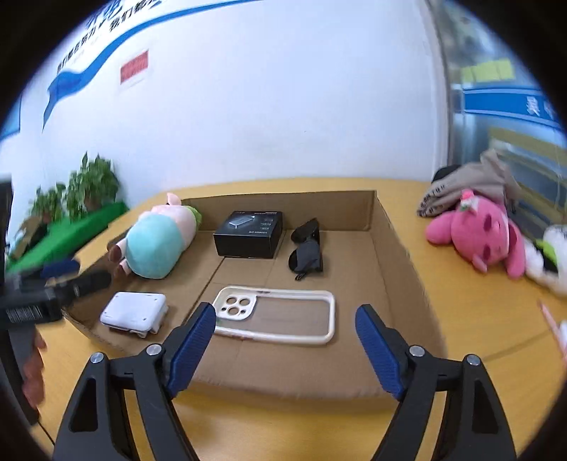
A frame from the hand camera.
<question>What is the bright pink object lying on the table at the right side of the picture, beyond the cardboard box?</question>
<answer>It is a pink plush toy.</answer>
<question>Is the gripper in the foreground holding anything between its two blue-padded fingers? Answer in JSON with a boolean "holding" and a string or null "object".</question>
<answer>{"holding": false, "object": null}</answer>
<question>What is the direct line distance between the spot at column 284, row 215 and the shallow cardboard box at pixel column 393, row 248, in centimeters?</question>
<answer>I get 23.4 centimeters.</answer>
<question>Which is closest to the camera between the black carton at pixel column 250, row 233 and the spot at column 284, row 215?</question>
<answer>The black carton at pixel column 250, row 233, I think.</answer>
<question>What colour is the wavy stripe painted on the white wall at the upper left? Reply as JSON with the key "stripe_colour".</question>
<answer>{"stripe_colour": "blue"}</answer>
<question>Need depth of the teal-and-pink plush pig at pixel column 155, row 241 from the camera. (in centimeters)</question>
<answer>It's roughly 28.7 centimeters from the lens.</answer>
